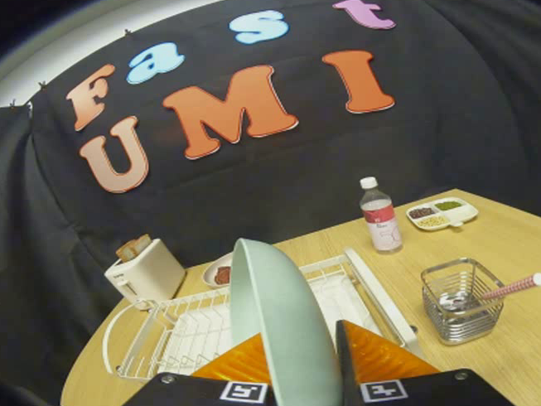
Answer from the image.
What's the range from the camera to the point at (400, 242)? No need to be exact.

approximately 19 inches

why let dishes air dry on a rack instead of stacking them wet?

Air can get around them on a rack, so they dry faster and don't trap moisture that lets germs grow.

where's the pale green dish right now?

It's held between the gripper's orange fingers, over the white rack.

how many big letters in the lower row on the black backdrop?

three

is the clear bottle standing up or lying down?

standing upright

